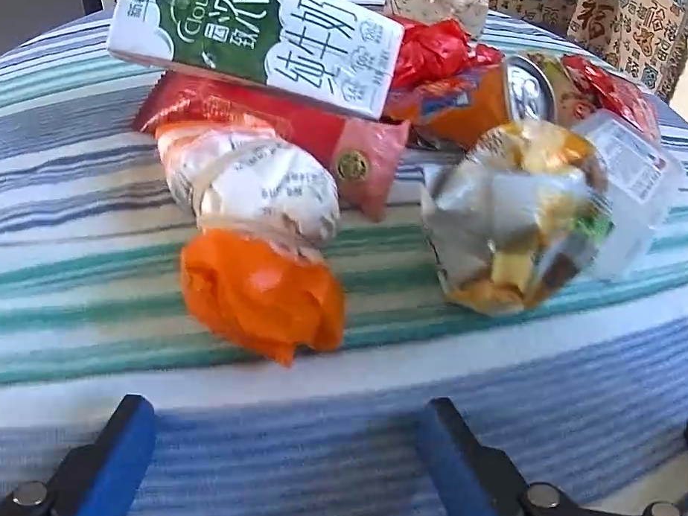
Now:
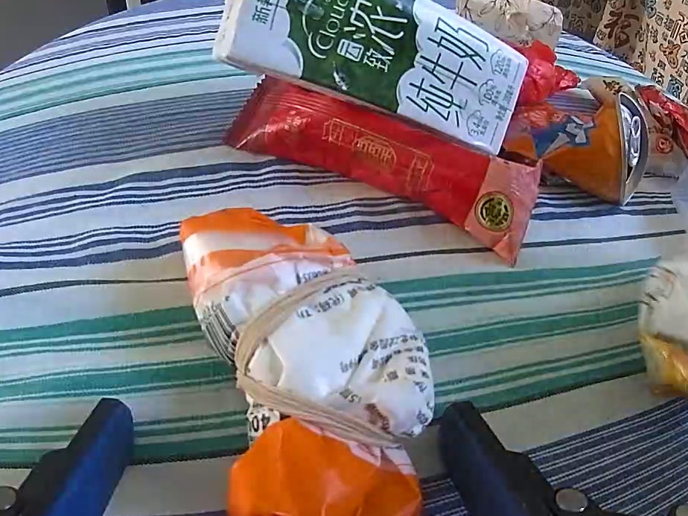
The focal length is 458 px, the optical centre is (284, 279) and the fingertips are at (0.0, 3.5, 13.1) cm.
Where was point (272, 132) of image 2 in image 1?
[165, 115]
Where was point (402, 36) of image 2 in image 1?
[265, 15]
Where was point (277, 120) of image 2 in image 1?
[169, 104]
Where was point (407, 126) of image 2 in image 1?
[271, 95]
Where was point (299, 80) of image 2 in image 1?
[174, 64]
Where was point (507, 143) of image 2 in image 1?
[391, 109]
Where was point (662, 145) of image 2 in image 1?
[580, 111]
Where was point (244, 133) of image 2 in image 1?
[146, 118]
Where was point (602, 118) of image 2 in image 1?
[486, 77]
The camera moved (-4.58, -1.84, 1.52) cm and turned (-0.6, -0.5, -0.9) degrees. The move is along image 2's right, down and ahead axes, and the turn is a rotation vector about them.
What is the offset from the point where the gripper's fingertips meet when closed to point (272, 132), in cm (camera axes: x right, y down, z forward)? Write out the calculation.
Match in image 1: (165, 115)
Lens distortion: too large to triangulate
Estimated depth ≈ 17.8 cm
Right of the camera ≈ -0.5 cm
Down from the camera ≈ -5.9 cm
From the fingertips = (right, down, depth) - fingertips = (-0.5, -5.9, 17.8) - (0.0, 3.5, 13.1) = (-0.5, -9.4, 4.7) cm
Between the fingers? no
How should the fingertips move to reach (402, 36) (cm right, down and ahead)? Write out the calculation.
Match in image 1: (265, 15)
Lens distortion: too large to triangulate
Estimated depth ≈ 13.9 cm
Right of the camera ≈ 4.1 cm
Down from the camera ≈ -8.4 cm
From the fingertips = (right, down, depth) - fingertips = (4.1, -8.4, 13.9) - (0.0, 3.5, 13.1) = (4.1, -11.9, 0.8) cm
Between the fingers? no
